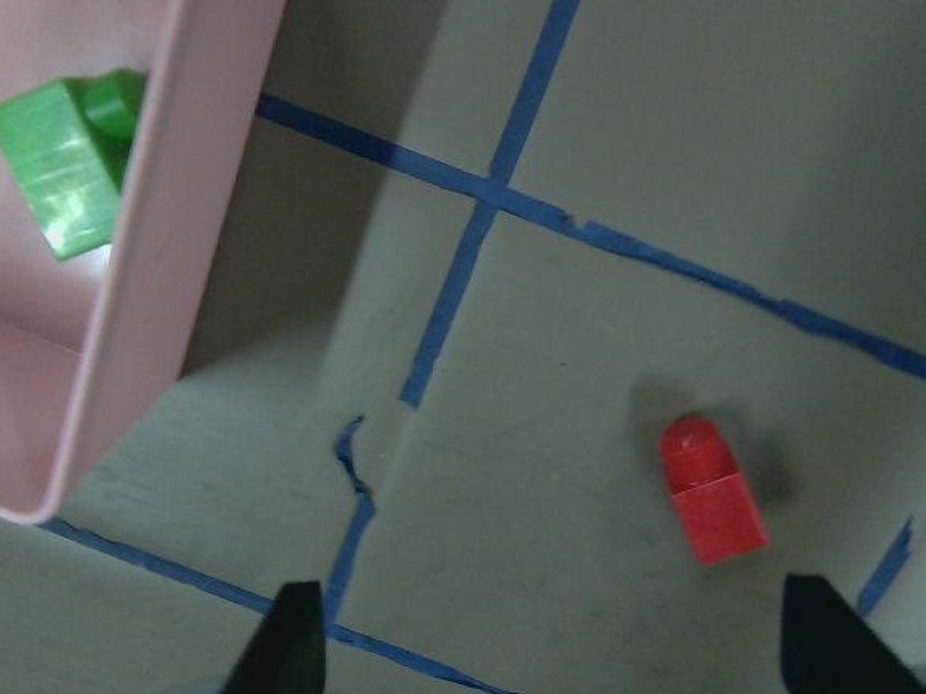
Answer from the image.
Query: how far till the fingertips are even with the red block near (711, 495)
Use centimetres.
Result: Something like 14.6 cm.
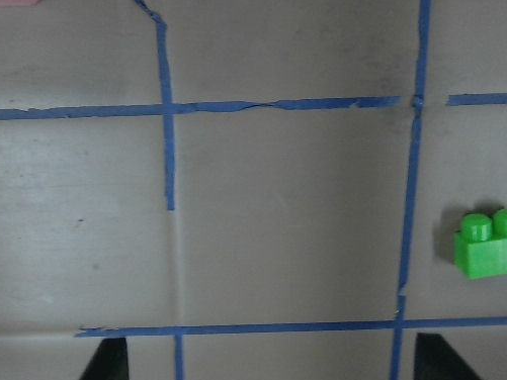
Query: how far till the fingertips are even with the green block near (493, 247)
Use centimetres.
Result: Something like 28.9 cm.
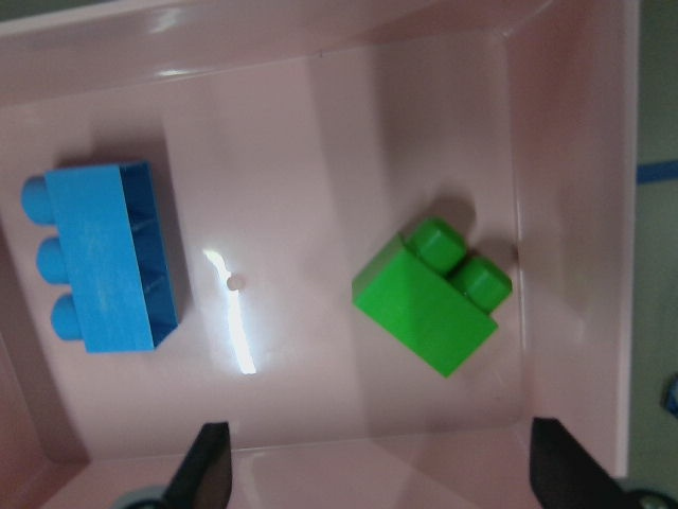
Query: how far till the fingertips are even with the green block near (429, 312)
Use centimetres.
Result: Something like 7.8 cm.
